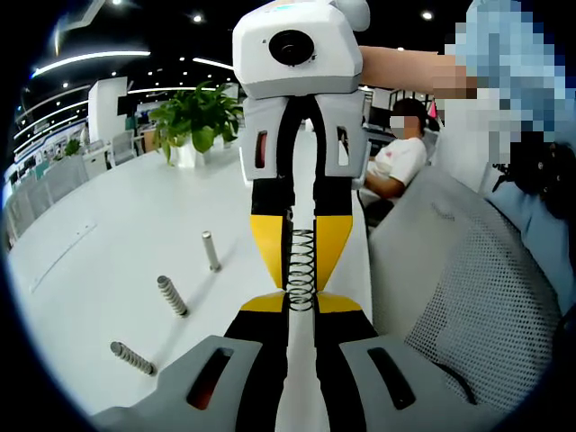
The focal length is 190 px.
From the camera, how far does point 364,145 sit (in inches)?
4.13

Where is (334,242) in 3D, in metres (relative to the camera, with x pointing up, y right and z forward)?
(-0.018, 0.021, 0.103)

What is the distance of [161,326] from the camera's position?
13.9cm

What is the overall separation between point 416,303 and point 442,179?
0.160 metres

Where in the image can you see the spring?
[301,263]

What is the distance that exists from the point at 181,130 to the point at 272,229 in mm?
555

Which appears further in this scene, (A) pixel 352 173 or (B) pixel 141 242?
(B) pixel 141 242

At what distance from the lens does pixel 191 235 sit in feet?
0.927

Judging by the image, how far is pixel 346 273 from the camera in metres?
0.238

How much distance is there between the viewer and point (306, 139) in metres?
1.208

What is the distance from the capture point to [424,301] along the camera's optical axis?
15.6 cm

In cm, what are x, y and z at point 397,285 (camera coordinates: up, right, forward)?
(-9.3, 12.5, 19.8)

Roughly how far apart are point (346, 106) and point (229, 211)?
0.309 metres

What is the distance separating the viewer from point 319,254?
10.4cm

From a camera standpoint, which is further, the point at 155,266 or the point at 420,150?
the point at 420,150

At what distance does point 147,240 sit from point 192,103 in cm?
43.7

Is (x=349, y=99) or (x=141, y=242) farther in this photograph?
(x=141, y=242)

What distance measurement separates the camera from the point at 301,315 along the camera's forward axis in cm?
18.1
